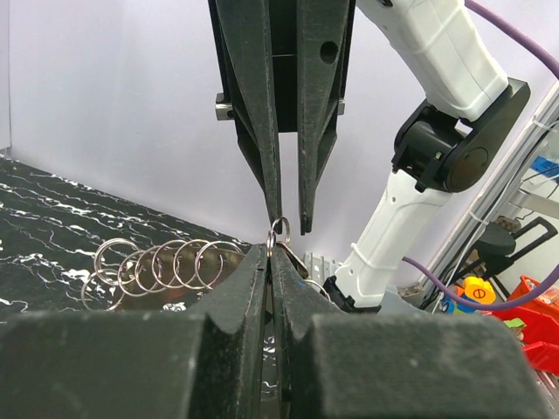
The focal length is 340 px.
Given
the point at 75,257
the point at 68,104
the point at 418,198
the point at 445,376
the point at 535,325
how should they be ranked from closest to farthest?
1. the point at 445,376
2. the point at 418,198
3. the point at 75,257
4. the point at 68,104
5. the point at 535,325

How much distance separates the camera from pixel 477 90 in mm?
340

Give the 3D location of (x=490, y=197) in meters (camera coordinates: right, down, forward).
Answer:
(0.448, -0.030, 0.698)

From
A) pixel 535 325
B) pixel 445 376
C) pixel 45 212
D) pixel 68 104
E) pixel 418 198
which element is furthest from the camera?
pixel 535 325

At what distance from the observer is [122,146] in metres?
0.762

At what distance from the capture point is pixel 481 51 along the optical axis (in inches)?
12.54

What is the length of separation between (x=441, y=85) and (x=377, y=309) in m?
0.317

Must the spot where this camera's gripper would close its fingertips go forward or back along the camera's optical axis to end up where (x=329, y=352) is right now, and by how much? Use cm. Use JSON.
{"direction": "back", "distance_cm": 11.6}

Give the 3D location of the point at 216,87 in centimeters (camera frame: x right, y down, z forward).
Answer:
(-11.4, -25.0, 68.4)

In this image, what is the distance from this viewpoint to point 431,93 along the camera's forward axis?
35.6cm

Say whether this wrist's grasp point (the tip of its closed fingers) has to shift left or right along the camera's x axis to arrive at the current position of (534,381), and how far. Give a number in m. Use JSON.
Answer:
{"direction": "right", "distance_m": 0.025}

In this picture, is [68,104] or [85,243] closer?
[85,243]

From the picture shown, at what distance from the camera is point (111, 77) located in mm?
701

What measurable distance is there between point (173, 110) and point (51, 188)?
30.7cm

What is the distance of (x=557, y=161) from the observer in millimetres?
2079

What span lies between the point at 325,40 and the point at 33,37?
2.596 feet

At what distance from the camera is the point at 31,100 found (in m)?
0.744

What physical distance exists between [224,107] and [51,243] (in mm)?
533

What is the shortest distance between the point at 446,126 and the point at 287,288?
1.207 feet

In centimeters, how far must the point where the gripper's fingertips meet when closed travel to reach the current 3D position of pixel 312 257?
68.6

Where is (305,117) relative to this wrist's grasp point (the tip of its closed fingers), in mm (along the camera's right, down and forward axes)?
(16, -60, 3)

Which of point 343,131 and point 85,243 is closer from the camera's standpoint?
point 85,243

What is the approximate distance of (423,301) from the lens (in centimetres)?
81.1

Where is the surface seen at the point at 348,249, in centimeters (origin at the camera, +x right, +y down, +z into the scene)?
(18.2, 8.8, 82.0)

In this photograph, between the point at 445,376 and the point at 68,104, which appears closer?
the point at 445,376

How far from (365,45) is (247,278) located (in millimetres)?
630

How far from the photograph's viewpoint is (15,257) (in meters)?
0.533
